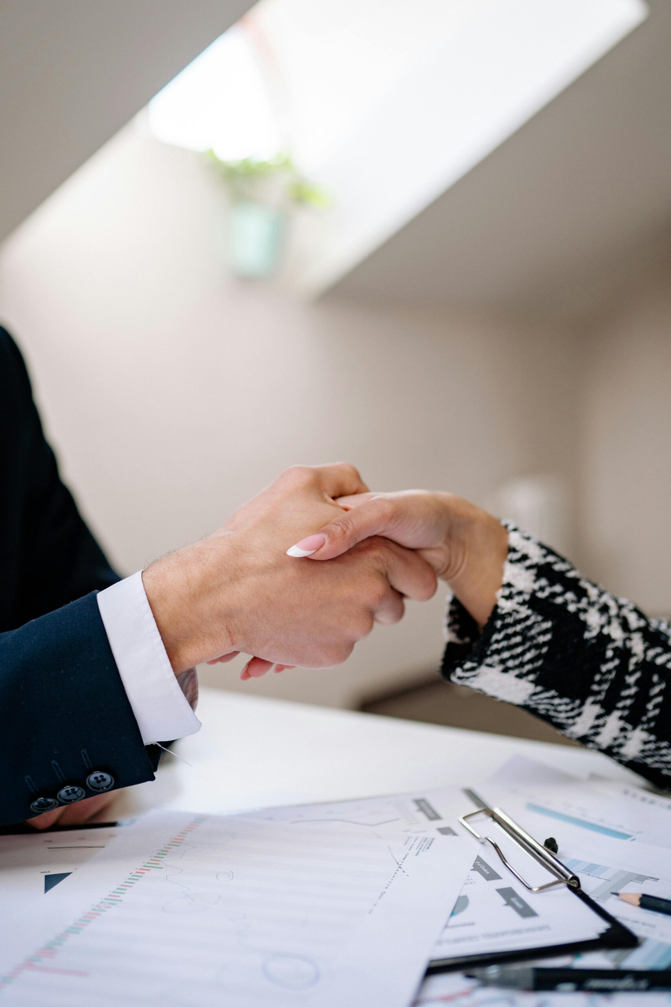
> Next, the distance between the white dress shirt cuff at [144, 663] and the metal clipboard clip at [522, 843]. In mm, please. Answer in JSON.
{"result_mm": 232}
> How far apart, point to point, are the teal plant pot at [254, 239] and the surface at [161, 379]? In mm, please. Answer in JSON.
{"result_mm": 271}
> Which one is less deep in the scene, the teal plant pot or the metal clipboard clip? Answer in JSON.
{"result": "metal clipboard clip"}
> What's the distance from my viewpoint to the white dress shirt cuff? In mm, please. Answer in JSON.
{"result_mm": 459}
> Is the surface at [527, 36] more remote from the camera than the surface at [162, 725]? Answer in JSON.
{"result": true}
